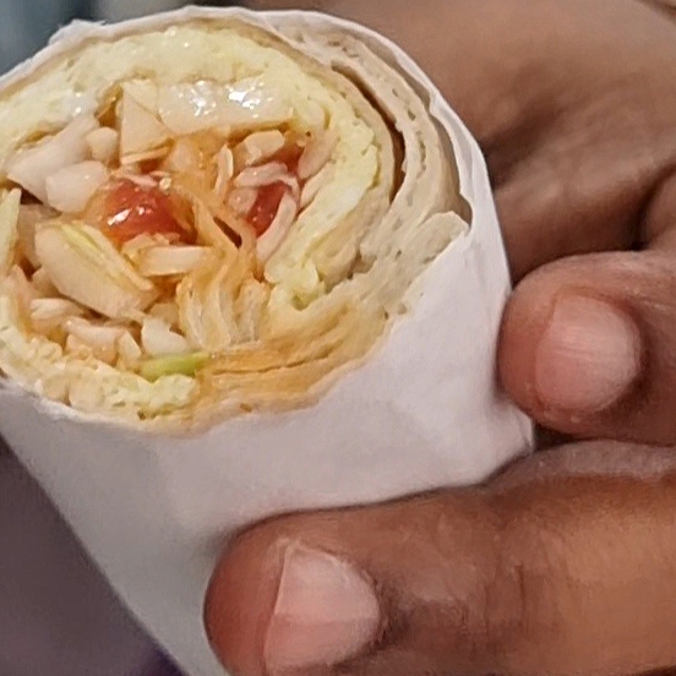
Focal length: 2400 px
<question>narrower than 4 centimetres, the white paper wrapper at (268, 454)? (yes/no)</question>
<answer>No.</answer>
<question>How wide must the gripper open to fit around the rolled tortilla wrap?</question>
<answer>Approximately 6 centimetres.</answer>
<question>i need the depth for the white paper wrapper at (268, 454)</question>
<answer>Approximately 24 centimetres.</answer>
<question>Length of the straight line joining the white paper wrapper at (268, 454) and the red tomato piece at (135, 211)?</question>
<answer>Approximately 3 centimetres.</answer>
